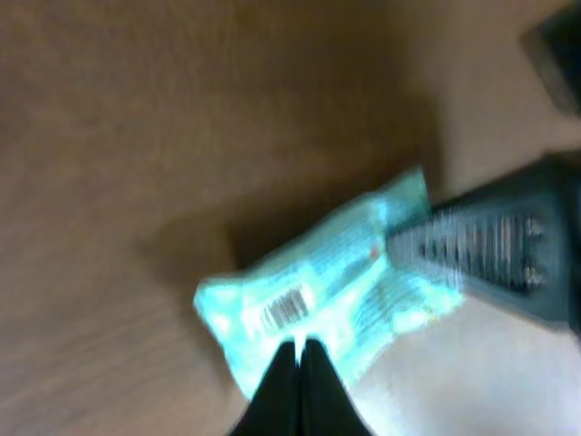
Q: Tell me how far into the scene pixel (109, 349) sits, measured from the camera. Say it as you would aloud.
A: sixteen centimetres
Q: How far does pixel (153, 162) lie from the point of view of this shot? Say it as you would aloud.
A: sixteen centimetres
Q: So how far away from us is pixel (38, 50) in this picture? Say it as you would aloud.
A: fourteen centimetres
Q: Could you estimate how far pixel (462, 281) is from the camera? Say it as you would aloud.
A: seventeen centimetres
